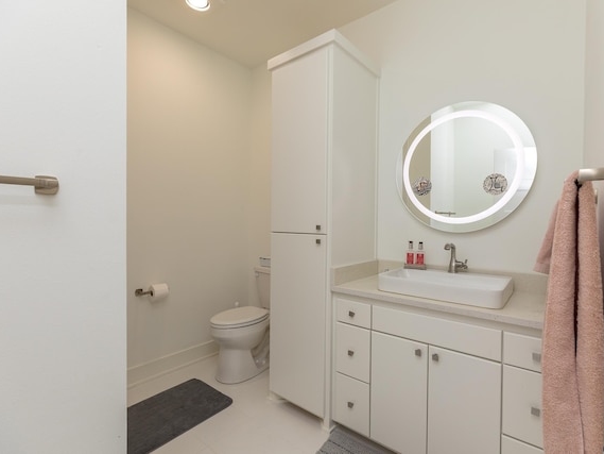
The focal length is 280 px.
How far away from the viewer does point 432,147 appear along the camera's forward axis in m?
1.81

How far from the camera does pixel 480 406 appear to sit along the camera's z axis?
46.5 inches

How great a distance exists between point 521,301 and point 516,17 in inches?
60.5

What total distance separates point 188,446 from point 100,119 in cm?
170

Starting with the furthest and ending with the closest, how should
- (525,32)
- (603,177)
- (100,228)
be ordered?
1. (525,32)
2. (100,228)
3. (603,177)

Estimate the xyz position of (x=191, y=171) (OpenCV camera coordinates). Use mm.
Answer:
(-953, -482, 2532)

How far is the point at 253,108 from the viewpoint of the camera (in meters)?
2.97

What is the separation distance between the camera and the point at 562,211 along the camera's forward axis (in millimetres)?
611

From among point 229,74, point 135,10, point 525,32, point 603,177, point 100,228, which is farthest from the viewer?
point 229,74

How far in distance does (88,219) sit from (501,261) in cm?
193

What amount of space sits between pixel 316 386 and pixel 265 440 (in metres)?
0.40

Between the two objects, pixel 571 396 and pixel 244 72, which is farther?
pixel 244 72

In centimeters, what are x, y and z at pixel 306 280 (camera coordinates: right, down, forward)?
(3, 33, 179)

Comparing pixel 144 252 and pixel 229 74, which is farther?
pixel 229 74

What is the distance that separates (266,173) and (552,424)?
2.58 metres

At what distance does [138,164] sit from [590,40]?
270 centimetres

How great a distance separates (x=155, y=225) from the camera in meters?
2.33

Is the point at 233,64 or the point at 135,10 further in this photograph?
the point at 233,64

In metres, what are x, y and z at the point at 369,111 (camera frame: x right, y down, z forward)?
(0.48, -0.82, 1.98)

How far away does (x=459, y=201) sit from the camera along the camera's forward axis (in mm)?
1713

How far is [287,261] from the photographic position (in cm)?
191

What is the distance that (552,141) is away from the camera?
1.43 meters

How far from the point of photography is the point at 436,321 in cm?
130
